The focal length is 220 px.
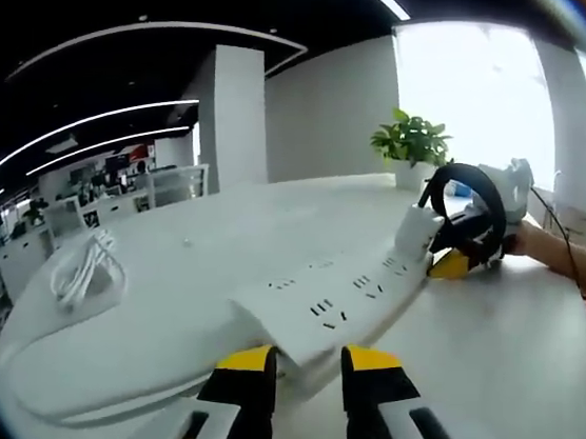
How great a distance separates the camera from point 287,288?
152 mm

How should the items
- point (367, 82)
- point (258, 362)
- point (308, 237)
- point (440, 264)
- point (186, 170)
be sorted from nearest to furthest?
point (258, 362), point (440, 264), point (308, 237), point (186, 170), point (367, 82)

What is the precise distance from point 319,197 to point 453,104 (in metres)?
1.86

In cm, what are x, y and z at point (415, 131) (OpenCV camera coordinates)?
(48.4, -36.8, 74.1)

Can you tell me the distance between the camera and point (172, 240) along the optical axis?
1.029 feet

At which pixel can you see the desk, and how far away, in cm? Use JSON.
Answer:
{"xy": [148, 338], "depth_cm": 12.5}

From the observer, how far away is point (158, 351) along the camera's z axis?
0.377 ft

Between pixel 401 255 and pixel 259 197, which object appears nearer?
pixel 401 255

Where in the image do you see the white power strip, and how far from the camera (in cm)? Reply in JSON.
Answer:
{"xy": [325, 296], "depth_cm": 14.9}

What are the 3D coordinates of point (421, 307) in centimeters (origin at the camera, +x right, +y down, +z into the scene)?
(10.8, 7.3, 15.3)

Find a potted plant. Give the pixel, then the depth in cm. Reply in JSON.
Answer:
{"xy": [412, 143], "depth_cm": 74.1}

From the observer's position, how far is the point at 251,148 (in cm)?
246.4

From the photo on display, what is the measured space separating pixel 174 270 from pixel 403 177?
87.7cm

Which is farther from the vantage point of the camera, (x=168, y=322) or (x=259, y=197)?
(x=259, y=197)

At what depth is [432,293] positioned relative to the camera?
0.17 meters

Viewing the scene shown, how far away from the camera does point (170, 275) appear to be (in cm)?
21.5

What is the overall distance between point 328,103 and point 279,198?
2.22 m

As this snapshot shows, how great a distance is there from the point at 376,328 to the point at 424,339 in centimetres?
3.8

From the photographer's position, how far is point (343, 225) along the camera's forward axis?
355 millimetres

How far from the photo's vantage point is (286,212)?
1.436 ft
